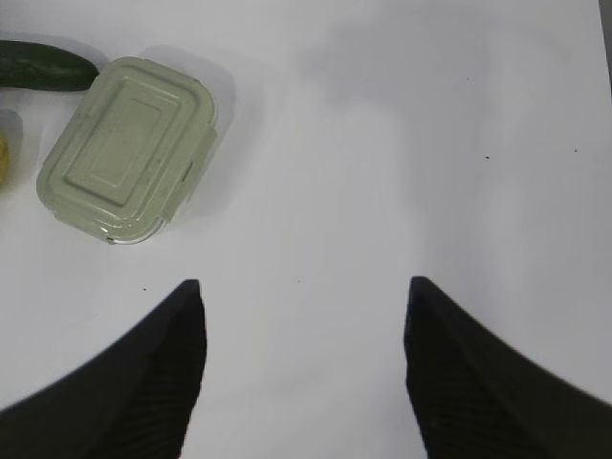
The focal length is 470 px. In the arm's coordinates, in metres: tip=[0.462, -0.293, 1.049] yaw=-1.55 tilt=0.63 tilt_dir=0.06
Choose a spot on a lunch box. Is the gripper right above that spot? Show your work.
Lunch box: pixel (129, 147)
Spot straight below the gripper: (306, 309)
Offset right in the image ≈ -0.135 m
Offset up in the image ≈ 0.124 m
Image right, in the arm's axes = (cos(yaw), sin(yaw)) = (cos(-1.55), sin(-1.55)) = (0.021, -1.000)
Image up, in the arm's axes = (-sin(yaw), cos(yaw)) = (1.000, 0.021)
Move = offset right × image right + offset up × image up = -0.135 × (0.021, -1.000) + 0.124 × (1.000, 0.021) = (0.121, 0.138) m
Target = tip + move = (0.462, -0.293) + (0.121, 0.138) = (0.583, -0.155) m
Length of the move = √(0.121² + 0.138²) = 0.184 m
Lined up (within 0.02 m)? 0.184 ≥ 0.02, so no
